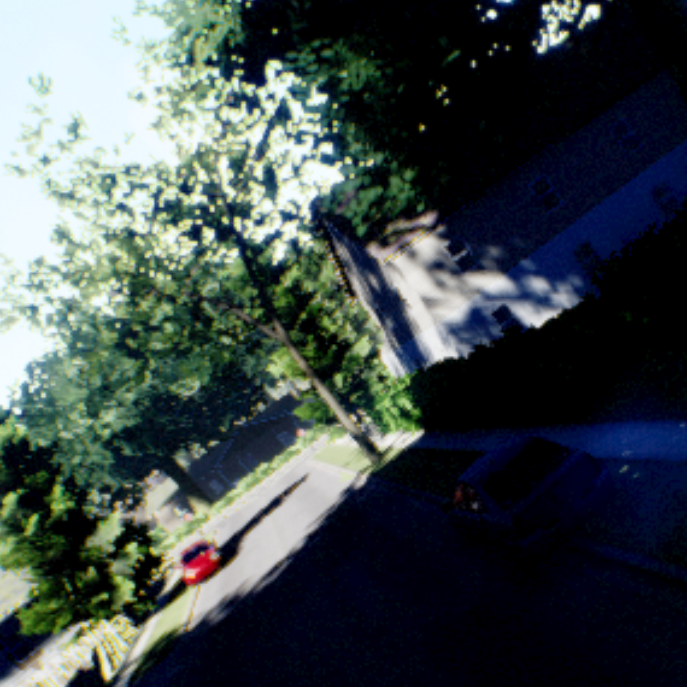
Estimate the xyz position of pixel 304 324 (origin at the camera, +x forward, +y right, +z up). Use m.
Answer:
(51.91, -2.11, 0.91)

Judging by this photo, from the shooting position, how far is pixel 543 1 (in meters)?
25.4

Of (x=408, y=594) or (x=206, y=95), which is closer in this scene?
(x=408, y=594)

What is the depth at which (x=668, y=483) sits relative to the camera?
1079cm

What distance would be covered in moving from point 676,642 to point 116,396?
70.7 metres

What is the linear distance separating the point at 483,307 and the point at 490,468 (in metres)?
21.9

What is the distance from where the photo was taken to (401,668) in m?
11.8

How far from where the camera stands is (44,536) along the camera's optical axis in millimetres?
38463

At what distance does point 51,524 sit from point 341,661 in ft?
93.0

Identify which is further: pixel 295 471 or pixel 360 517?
pixel 295 471

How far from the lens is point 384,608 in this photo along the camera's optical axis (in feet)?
49.8

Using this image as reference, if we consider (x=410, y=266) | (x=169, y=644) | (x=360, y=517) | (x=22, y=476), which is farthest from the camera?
(x=22, y=476)

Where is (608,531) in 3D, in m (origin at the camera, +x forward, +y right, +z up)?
(10.74, 3.95, -2.82)

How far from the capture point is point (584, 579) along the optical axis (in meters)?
10.2

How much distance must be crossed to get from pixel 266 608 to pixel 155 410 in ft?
180

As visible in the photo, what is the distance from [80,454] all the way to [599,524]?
6831cm

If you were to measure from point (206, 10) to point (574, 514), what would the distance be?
23523 mm

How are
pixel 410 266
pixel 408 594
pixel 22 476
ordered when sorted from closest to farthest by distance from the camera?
1. pixel 408 594
2. pixel 410 266
3. pixel 22 476

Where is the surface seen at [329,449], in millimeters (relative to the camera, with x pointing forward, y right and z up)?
(58216, -769, -8224)

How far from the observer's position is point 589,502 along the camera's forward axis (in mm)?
11064

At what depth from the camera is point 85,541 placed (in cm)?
3953

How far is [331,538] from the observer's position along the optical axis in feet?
85.0

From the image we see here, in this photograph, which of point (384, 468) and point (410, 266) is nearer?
point (384, 468)
